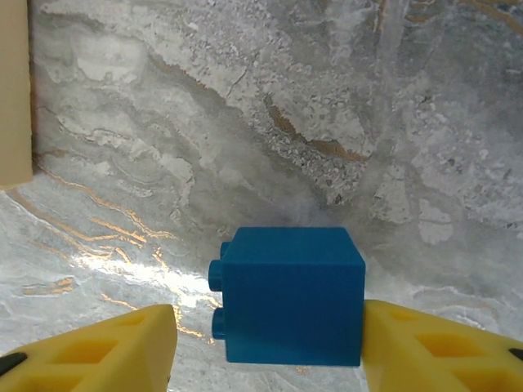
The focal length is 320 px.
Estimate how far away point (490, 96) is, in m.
0.10
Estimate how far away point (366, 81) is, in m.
0.10
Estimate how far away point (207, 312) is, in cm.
12.4
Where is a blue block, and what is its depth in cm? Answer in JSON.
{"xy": [291, 282], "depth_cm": 8.3}
